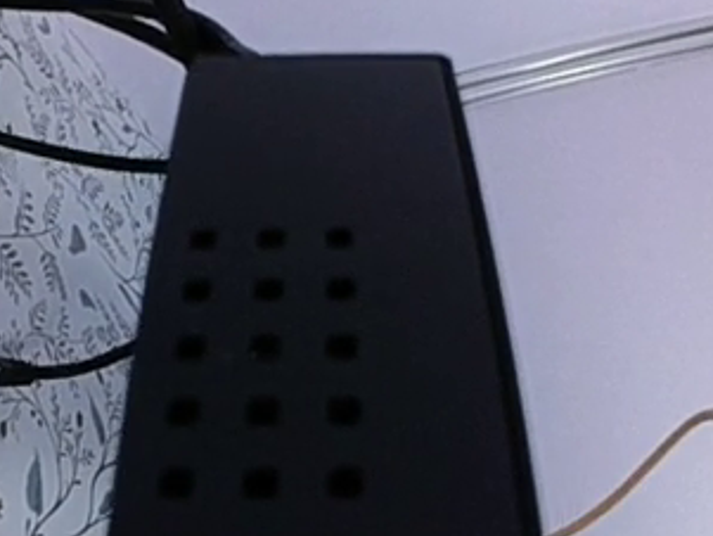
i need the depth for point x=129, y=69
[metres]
roughly 0.666 metres

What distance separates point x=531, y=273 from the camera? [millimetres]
roughly 798 millimetres

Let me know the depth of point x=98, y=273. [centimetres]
roughly 49.9 centimetres

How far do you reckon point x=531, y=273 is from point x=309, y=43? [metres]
roughly 0.311 metres

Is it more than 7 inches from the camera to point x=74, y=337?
yep

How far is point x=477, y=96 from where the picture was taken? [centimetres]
roughly 84.4 centimetres

